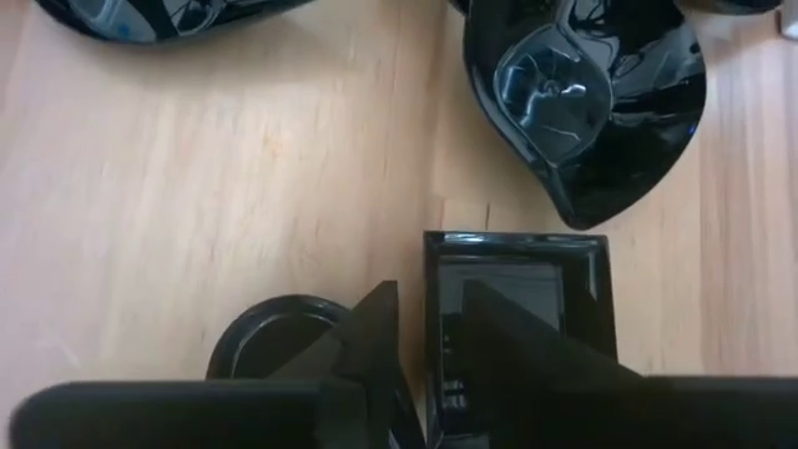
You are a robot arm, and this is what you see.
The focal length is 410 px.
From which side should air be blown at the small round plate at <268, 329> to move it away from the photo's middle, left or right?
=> right
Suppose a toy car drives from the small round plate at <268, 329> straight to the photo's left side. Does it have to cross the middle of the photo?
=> no
